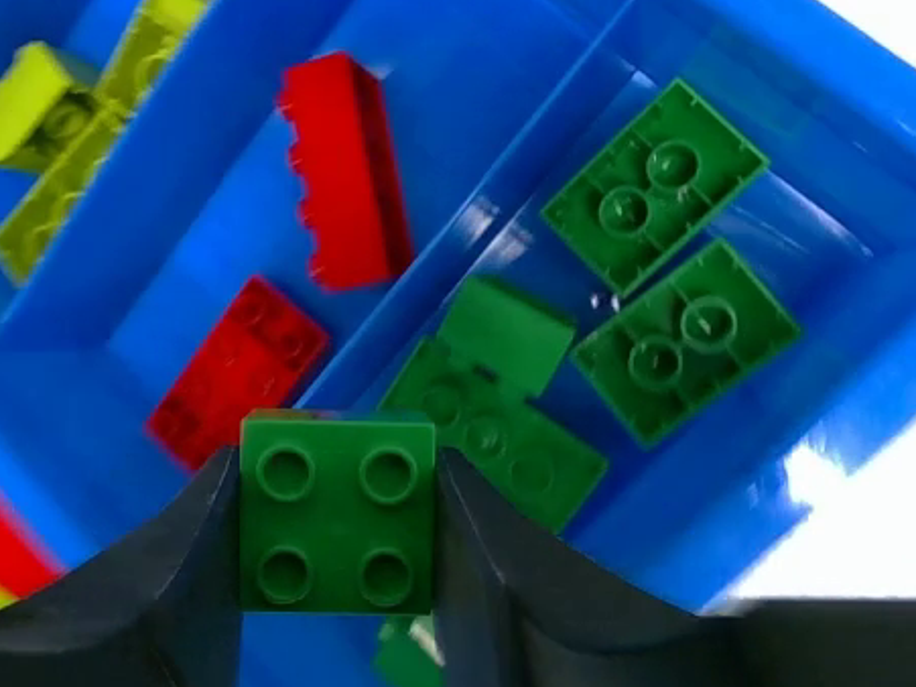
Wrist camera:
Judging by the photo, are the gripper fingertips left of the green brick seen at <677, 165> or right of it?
left

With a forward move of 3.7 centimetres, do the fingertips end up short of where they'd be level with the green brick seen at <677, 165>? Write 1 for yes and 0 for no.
1

